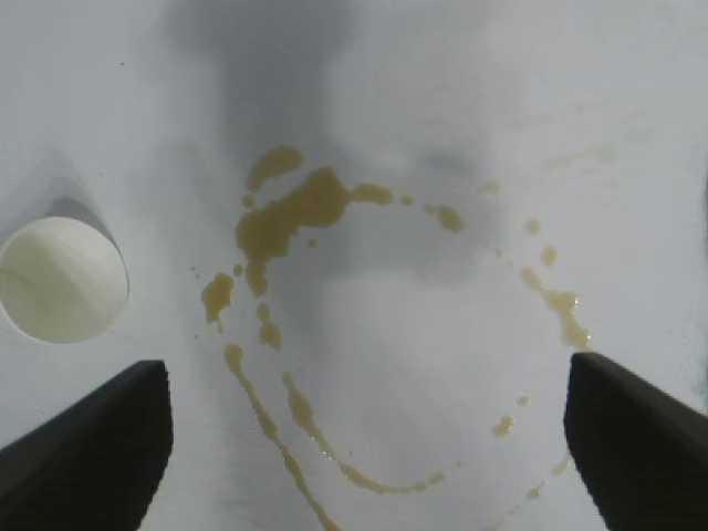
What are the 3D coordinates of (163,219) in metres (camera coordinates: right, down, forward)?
(-0.108, -0.019, 0.317)

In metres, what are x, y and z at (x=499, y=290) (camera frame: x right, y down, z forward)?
(0.065, 0.017, 0.260)

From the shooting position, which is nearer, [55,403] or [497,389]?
[497,389]

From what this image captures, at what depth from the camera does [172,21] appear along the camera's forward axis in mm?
307

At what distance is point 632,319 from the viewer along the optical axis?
0.243 m

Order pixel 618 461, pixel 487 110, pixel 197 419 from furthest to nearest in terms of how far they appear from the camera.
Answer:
pixel 197 419
pixel 487 110
pixel 618 461

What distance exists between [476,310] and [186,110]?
18.5 centimetres

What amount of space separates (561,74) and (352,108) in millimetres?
95

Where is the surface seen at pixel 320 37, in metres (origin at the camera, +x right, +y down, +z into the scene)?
(-0.018, -0.106, 0.280)

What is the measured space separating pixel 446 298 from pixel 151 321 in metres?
0.171

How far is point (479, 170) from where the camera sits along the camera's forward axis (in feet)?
0.847

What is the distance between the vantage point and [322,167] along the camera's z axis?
28.3 cm

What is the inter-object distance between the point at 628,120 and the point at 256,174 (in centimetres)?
17.6

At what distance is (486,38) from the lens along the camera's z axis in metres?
0.254

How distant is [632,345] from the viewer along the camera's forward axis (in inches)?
9.61

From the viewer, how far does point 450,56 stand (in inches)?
10.23

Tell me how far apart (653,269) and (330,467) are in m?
0.182

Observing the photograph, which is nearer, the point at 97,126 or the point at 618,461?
the point at 618,461

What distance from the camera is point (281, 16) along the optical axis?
0.939ft

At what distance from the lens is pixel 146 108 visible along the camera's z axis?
1.034 ft

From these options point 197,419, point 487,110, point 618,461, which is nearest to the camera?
point 618,461

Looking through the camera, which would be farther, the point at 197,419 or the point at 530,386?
the point at 197,419

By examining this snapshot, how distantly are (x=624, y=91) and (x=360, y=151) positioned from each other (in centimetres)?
11.7
